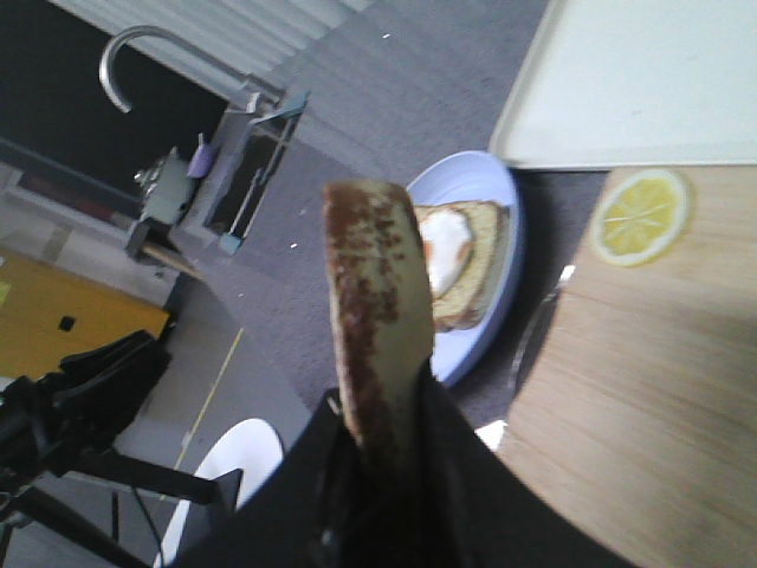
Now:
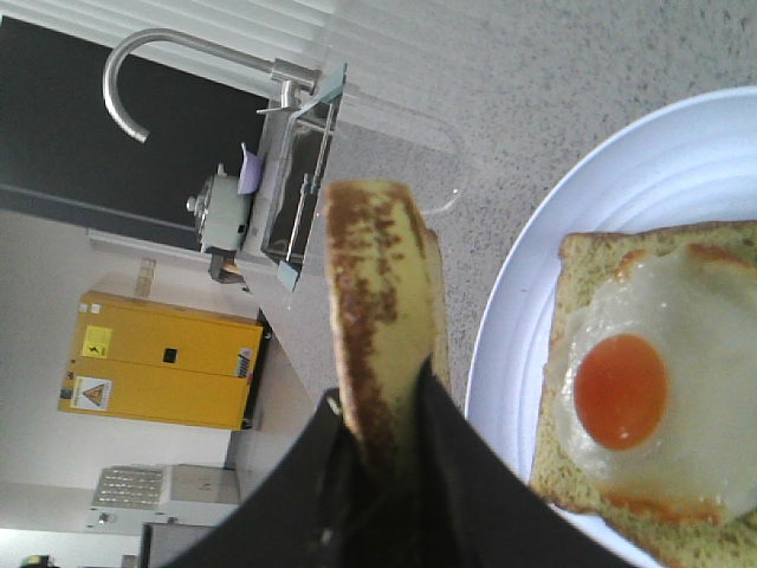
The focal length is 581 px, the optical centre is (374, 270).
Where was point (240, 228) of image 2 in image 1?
[182, 206]
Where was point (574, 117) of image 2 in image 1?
[427, 161]
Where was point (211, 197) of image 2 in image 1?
[161, 173]
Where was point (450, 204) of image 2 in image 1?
hidden
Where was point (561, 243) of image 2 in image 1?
hidden
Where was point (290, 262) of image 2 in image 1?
[233, 234]
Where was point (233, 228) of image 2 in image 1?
[175, 205]
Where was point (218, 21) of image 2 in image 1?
[205, 28]
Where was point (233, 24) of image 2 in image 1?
[218, 33]
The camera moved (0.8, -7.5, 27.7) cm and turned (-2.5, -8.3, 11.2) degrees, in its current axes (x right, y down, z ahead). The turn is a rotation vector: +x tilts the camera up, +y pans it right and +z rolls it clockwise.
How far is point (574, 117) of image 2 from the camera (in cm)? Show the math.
Match in image 1: (427, 161)
Lens distortion: small
With the camera's turn undone = (427, 161) rotated by (2.5, 8.3, -11.2) degrees = (488, 115)
Disparity in x = 488 − 574 = -86 px
Pixels from centre = 488 − 374 = 114 px
Depth = (focal length × move right − pixels from centre × move ahead) ÷ disparity = (581 × 0.8 − 114 × 27.7) ÷ (-86) = (464.8 − 3157.8) ÷ (-86) = -2693 ÷ (-86) = 31.3 cm
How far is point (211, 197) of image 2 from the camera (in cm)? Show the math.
Match in image 1: (161, 173)
Lens distortion: small
With the camera's turn undone = (161, 173) rotated by (2.5, 8.3, -11.2) degrees = (234, 185)
Disparity in x = 234 − 211 = 23 px
Pixels from centre = 234 − 374 = -140 px
Depth = (focal length × move right − pixels from centre × move ahead) ÷ disparity = (581 × 0.8 − (-140) × 27.7) ÷ 23 = (464.8 − (-3878)) ÷ 23 = 4342.8 ÷ 23 = 188.8 cm
